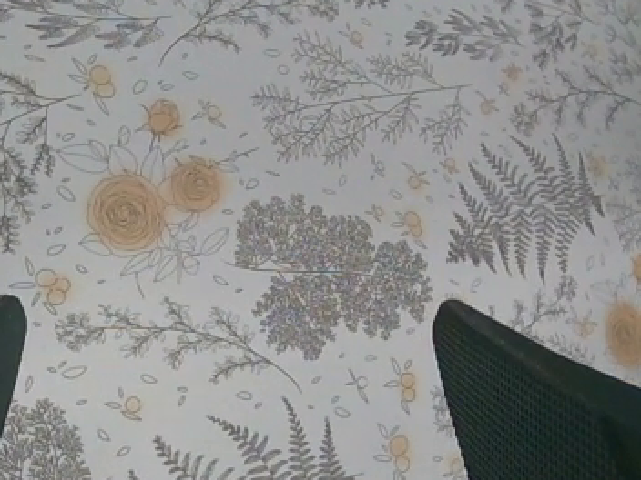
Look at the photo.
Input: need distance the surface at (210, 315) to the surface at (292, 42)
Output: 17.0 cm
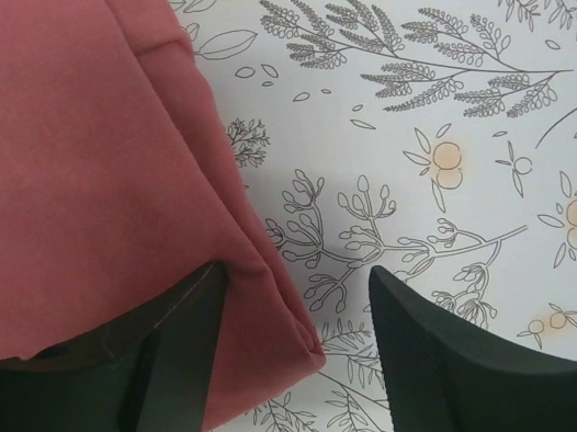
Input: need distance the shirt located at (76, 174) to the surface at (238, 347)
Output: 7.7 cm
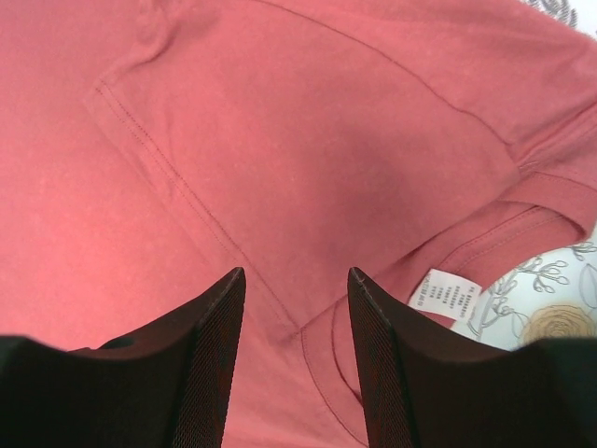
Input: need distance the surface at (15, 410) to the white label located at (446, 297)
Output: 21.6 cm
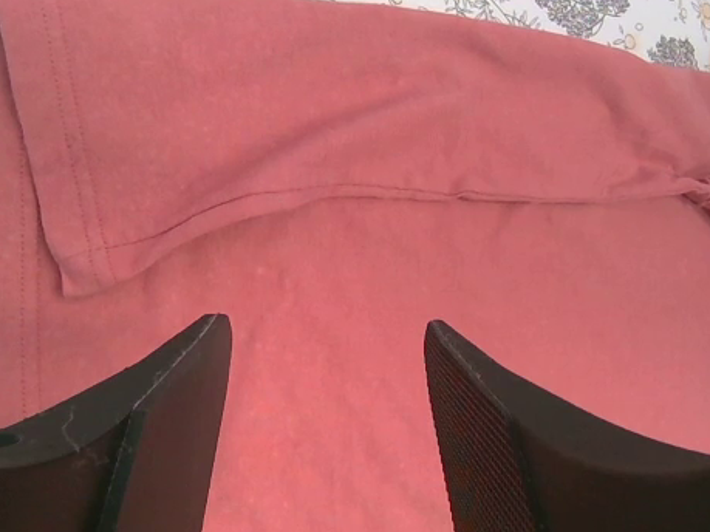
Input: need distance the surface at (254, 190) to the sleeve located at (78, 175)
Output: 6.7 cm
